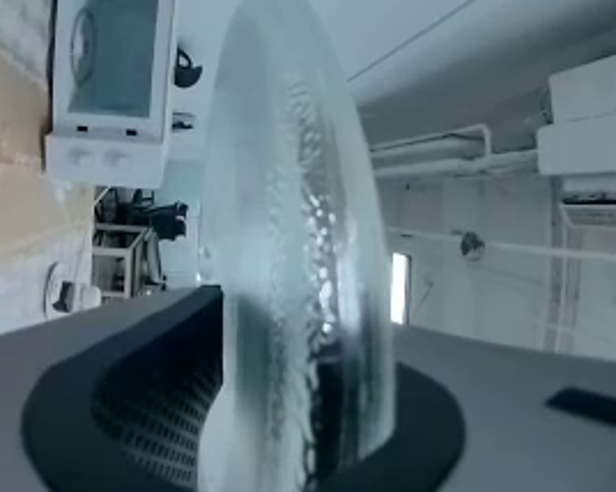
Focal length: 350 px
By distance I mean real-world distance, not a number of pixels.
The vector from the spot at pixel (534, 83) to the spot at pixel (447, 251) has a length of 6.0 feet.
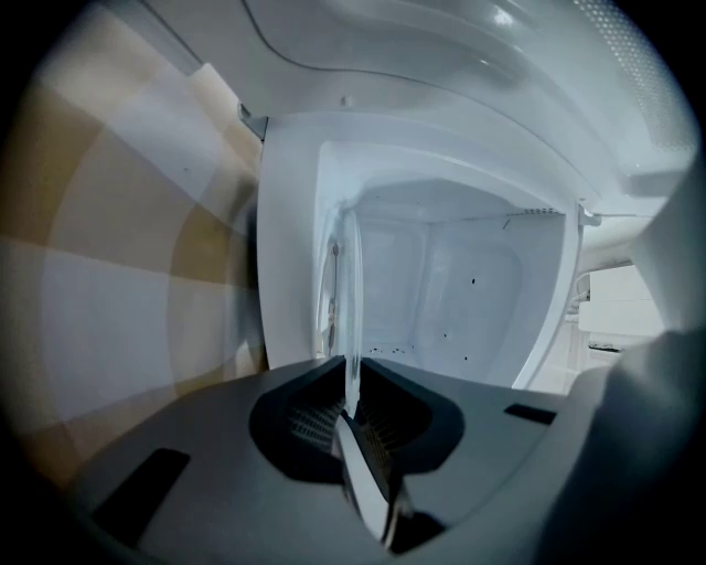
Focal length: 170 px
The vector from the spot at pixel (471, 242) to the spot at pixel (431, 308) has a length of 0.5 feet.
